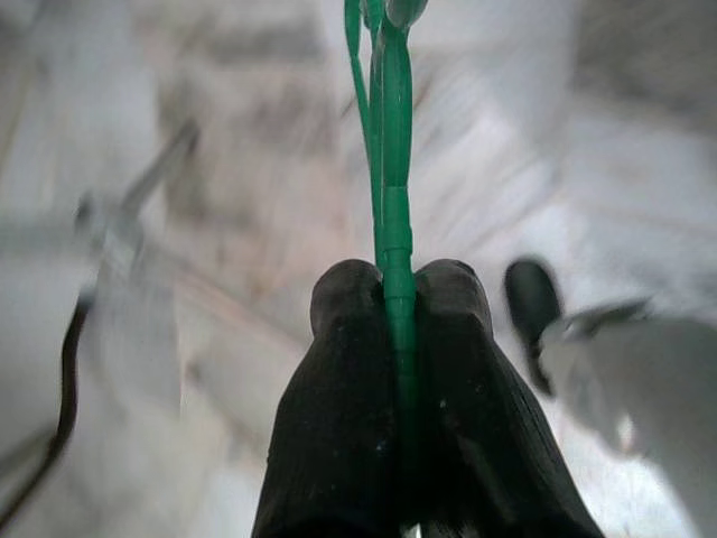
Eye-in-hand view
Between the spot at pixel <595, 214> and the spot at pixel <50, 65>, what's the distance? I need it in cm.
98.6cm
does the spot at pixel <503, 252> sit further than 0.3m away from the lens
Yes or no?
yes
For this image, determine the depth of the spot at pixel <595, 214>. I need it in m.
0.589m
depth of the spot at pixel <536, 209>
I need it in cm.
60.7cm
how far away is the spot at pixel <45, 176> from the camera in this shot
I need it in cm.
83.2cm
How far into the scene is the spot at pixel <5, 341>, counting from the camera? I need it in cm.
82.8cm
